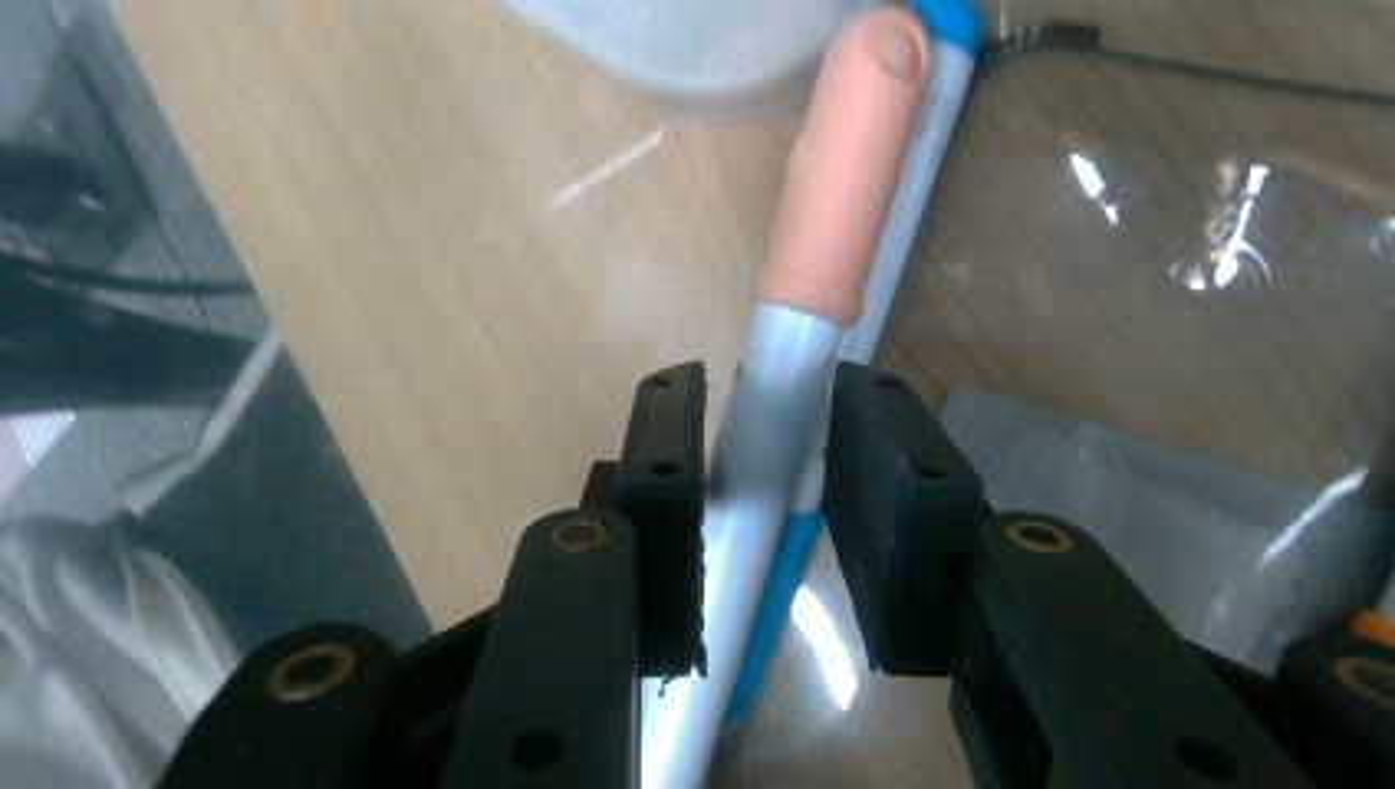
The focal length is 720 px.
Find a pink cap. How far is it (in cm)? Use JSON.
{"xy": [873, 73], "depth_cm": 10.5}
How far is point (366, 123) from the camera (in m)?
0.174
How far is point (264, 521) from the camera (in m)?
0.195
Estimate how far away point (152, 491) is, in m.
0.210
